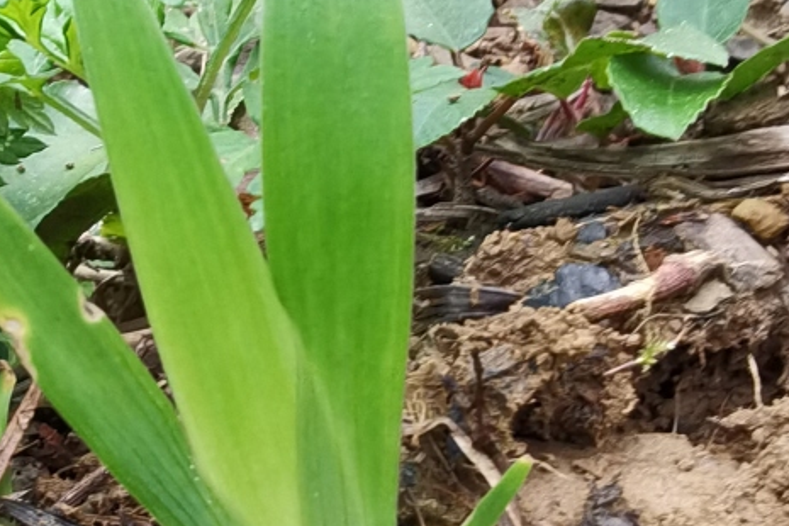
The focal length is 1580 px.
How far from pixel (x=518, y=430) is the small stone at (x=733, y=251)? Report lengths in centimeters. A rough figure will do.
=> 6 cm
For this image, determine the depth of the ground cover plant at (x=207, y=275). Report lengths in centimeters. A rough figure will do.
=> 25 cm
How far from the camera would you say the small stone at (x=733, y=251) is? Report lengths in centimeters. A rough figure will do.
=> 34 cm
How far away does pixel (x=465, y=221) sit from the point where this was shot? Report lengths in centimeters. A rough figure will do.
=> 38 cm
